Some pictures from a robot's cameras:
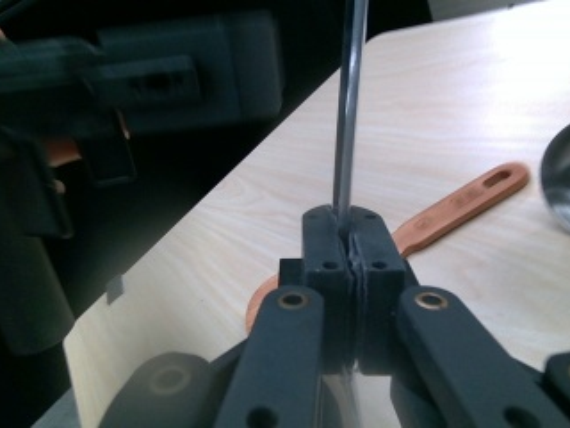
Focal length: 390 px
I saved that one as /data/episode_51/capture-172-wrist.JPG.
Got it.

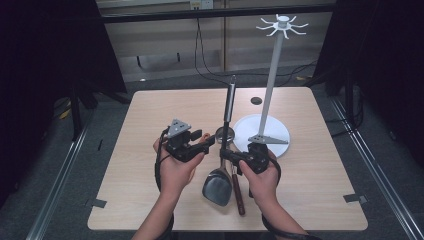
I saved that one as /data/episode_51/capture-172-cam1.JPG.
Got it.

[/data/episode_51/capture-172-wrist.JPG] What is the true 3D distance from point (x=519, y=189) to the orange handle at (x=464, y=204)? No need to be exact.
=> 36 mm.
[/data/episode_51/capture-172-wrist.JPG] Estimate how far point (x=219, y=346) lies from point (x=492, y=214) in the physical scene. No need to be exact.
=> 211 mm.
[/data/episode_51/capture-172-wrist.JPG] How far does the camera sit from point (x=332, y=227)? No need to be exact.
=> 103 mm.
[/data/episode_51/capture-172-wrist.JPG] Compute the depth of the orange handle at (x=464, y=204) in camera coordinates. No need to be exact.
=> 249 mm.
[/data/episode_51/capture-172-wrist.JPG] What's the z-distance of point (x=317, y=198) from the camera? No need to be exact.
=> 360 mm.
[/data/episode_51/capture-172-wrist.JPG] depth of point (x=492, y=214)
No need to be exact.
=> 241 mm.
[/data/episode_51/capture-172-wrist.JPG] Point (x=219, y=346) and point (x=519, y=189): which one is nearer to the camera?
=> Point (x=519, y=189).
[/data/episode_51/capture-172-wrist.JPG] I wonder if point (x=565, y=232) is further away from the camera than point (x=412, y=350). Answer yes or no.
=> Yes.
